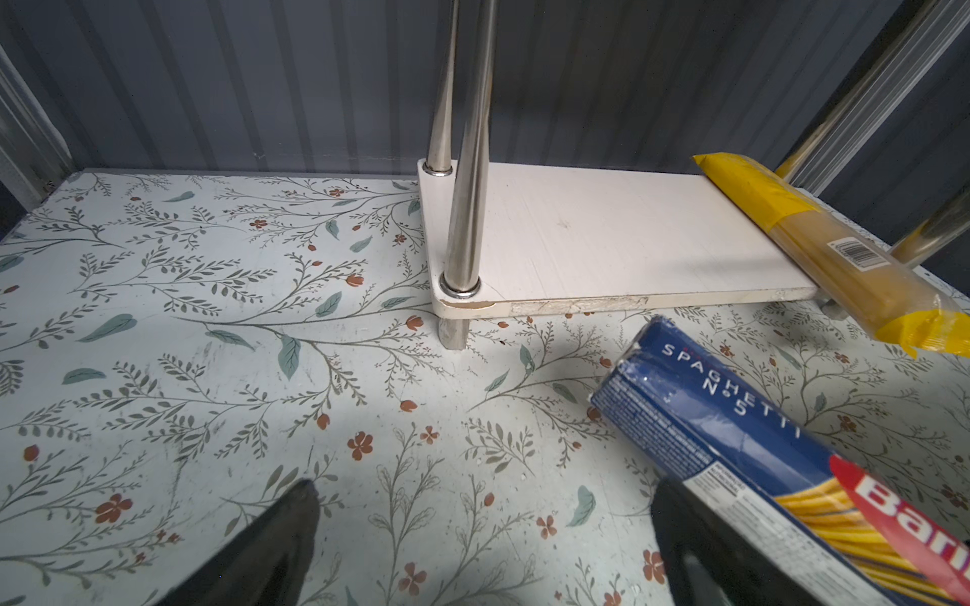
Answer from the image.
Robot, is the wide Barilla box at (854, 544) under 30 cm from your finger tips? Write 1 for yes and 0 for no. -> 1
How far past the fingertips, in the pointing direction, is the yellow spaghetti packet at (793, 215), in centimeters? -> About 28.6 cm.
Is the yellow spaghetti packet at (793, 215) left or right of the robot hand? -> Right.
In the wrist image, what vertical offset does the yellow spaghetti packet at (793, 215) have from the end effector's pointing axis, in centimeters? -> 0.5 cm up.
